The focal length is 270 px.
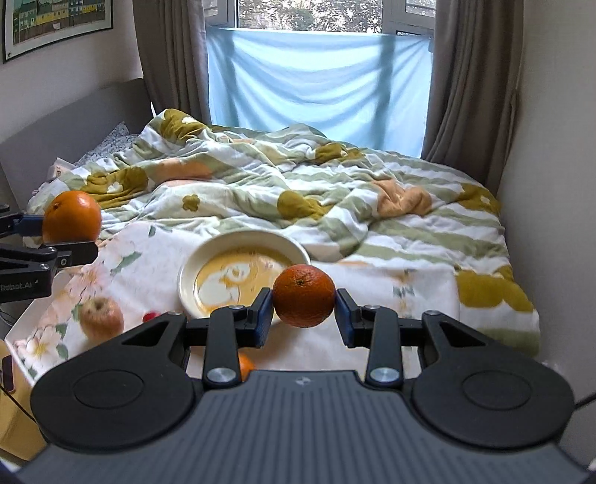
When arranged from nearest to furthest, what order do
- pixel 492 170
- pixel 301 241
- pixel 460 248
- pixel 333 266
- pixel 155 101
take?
pixel 333 266 → pixel 301 241 → pixel 460 248 → pixel 492 170 → pixel 155 101

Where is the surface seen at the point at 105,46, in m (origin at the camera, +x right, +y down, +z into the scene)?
(-1.156, -1.076, 1.055)

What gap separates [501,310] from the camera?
44.1cm

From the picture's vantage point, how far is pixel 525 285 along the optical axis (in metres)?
0.736

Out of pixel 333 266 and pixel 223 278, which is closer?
pixel 223 278

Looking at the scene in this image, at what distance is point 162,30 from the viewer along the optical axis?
1.159 meters

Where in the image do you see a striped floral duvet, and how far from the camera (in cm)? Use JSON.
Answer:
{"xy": [261, 179], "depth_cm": 97.1}

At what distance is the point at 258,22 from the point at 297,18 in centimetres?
23.3

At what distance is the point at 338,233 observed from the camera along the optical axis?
70.8cm

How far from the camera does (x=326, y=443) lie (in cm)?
3.7

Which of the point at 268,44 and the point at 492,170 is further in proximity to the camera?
the point at 268,44

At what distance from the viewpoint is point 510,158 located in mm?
974

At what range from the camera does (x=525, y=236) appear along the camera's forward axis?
794mm

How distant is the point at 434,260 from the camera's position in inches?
25.91

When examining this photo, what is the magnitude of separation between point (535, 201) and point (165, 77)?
76.85 inches

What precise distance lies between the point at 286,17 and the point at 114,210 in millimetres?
1298

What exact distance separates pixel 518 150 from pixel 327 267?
1.073 metres

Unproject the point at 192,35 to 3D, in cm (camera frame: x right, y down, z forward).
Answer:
(-59.3, -105.5, 115.8)
